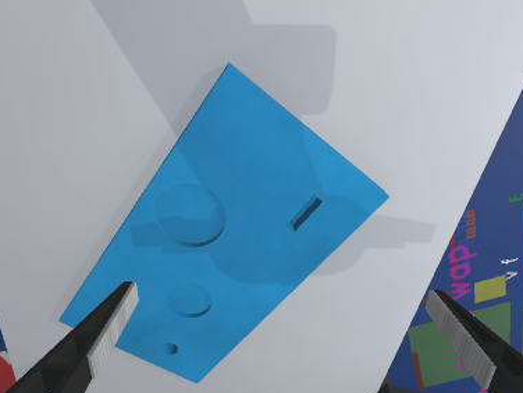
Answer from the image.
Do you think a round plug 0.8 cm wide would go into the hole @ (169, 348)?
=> yes
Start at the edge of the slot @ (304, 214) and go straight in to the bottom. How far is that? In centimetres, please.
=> around 0.8 cm
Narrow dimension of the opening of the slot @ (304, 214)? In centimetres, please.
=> around 0.6 cm
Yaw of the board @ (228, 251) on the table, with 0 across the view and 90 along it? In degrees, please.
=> around 52 deg
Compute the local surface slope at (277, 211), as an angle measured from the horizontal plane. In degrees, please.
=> around 0 deg
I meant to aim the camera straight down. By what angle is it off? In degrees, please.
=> around 24 deg
